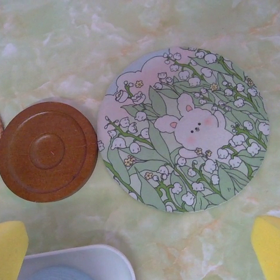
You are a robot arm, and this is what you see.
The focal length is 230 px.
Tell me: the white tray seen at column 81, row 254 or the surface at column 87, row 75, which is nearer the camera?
the white tray seen at column 81, row 254

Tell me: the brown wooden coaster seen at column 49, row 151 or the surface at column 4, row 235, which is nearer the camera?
the surface at column 4, row 235

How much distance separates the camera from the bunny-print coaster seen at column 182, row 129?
24.0 cm

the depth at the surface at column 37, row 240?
22.9 cm

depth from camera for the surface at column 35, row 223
23.3 cm

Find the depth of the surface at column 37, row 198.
22.9 cm

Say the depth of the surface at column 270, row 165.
22.8 cm

